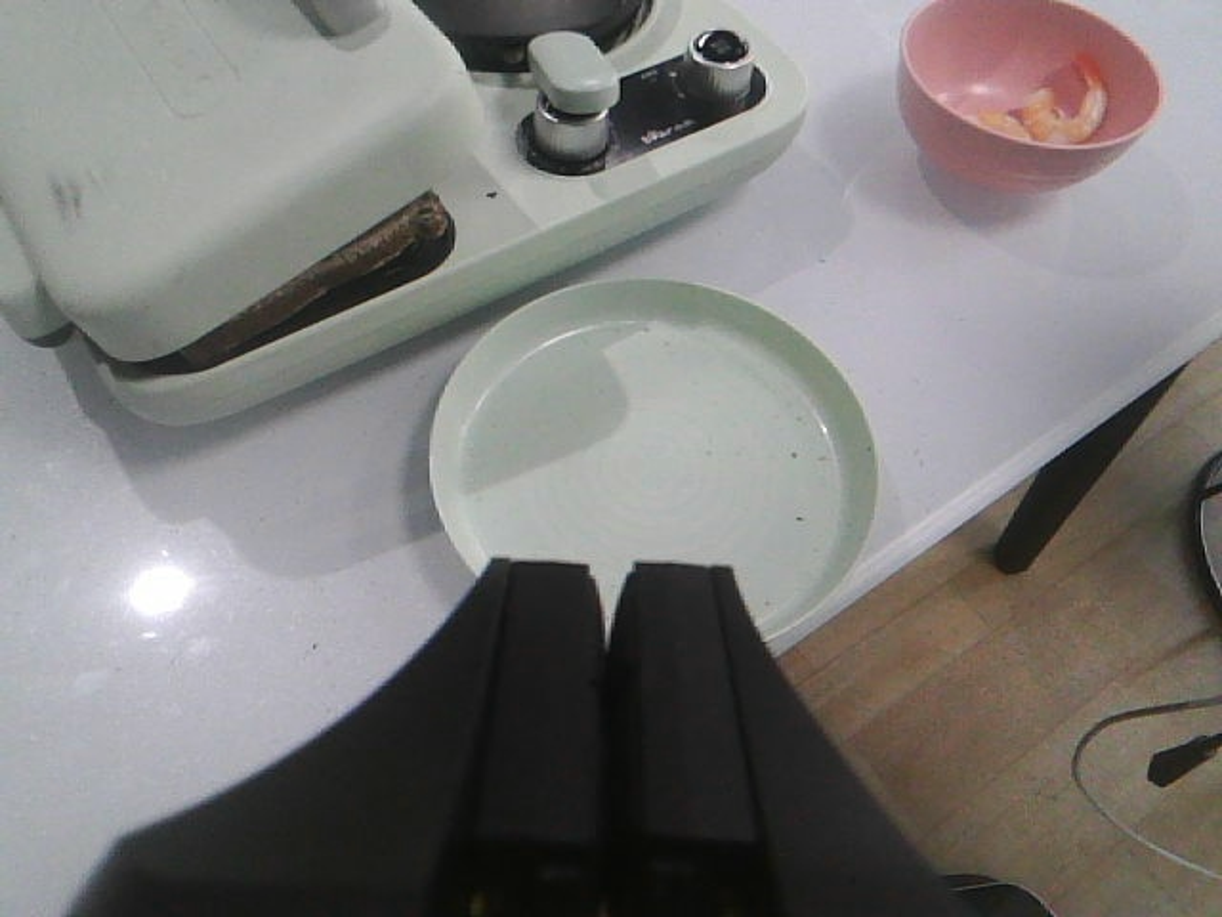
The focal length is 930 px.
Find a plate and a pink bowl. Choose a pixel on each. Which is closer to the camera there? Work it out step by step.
Plate: at (631, 421), depth ≈ 41.0 cm
Pink bowl: at (974, 56), depth ≈ 53.7 cm
Comparison: 41.0 < 53.7
Closer to the camera: plate
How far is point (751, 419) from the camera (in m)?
0.41
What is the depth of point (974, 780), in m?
1.12
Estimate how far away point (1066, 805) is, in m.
1.11
